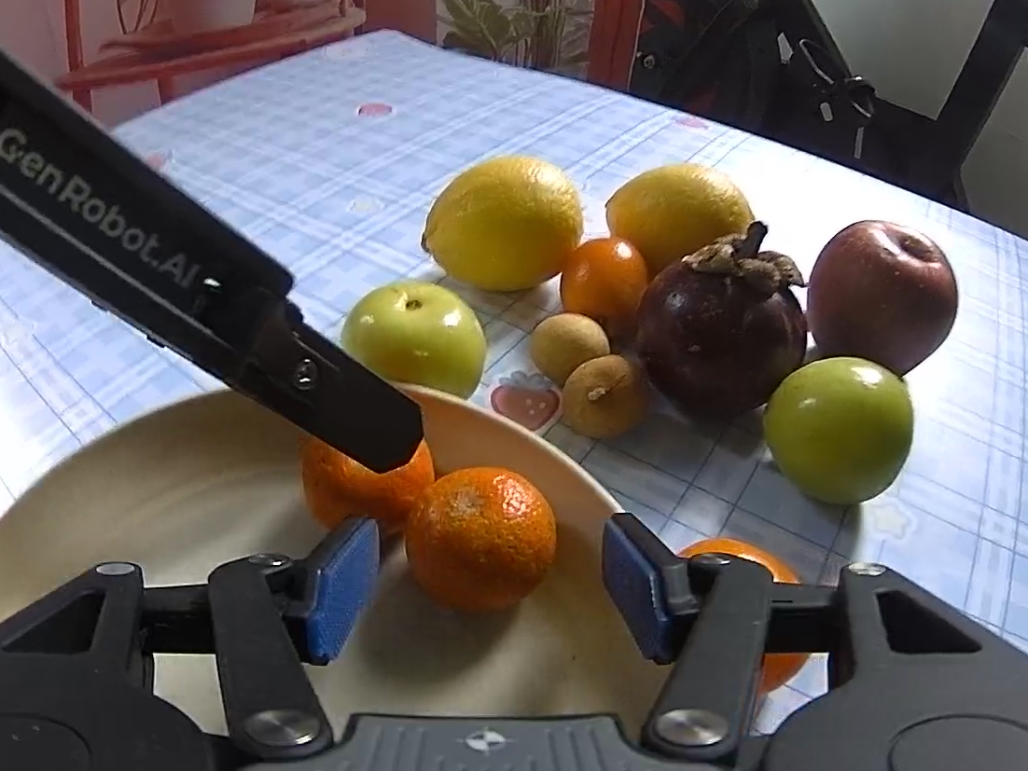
Q1. Pulling a string tight with the lemon seen at column 503, row 227 as the anchor and the glossy red apple seen at column 882, row 285 as the far end, which way does it stretch in the image, right or left?
A1. right

Q2. If motion from the exercise bike seen at column 736, row 46's position to the lemon seen at column 503, row 227's position continued one more equal step, would it end up to the right or left of the lemon seen at column 503, row 227?
A2. left

Q3. Would the centre of the photo get closer to the glossy red apple seen at column 882, row 285 if the glossy red apple seen at column 882, row 285 were nudged slightly leftward?
A3. yes

Q4. If a scanner read this picture from top to bottom, which of the lemon seen at column 503, row 227 or the exercise bike seen at column 736, row 46 would get scanned first?
A4. the exercise bike

